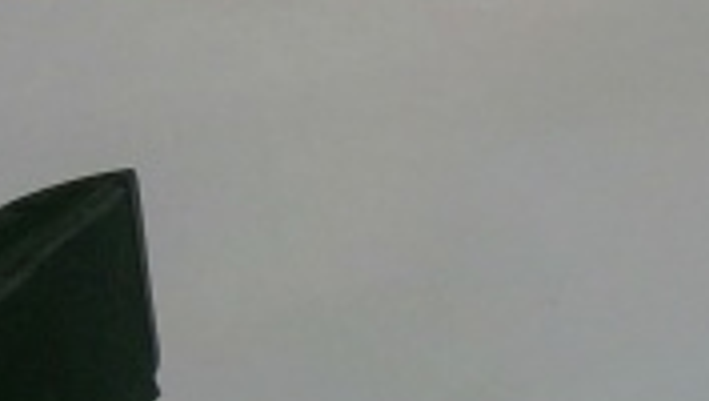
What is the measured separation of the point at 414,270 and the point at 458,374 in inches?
1.43

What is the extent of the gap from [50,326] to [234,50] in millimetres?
262

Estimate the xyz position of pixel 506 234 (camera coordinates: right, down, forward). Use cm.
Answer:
(4.4, 1.0, 24.3)

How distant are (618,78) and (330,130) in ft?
0.336

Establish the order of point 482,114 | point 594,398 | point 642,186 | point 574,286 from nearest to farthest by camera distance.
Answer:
point 594,398 → point 574,286 → point 642,186 → point 482,114

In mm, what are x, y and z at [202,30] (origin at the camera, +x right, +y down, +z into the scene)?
(-56, -64, 340)

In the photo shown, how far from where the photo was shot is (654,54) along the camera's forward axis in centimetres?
30.5

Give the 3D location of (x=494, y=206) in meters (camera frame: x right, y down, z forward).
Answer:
(0.042, 0.002, 0.252)

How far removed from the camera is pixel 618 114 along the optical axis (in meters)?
0.280

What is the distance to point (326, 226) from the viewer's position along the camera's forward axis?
0.252 m

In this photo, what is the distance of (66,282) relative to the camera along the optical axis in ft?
0.250

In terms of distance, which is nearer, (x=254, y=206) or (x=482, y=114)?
(x=254, y=206)

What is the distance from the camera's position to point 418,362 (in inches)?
8.42

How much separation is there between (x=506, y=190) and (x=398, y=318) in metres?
0.057

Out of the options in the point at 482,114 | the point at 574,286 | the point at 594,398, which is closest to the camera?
the point at 594,398

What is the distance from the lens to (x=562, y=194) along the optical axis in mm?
254

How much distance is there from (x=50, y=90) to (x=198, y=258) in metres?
0.106

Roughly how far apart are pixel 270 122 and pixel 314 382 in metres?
0.106

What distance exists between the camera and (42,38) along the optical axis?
343mm

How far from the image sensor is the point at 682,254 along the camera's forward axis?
0.231 meters

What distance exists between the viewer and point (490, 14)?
1.096 feet
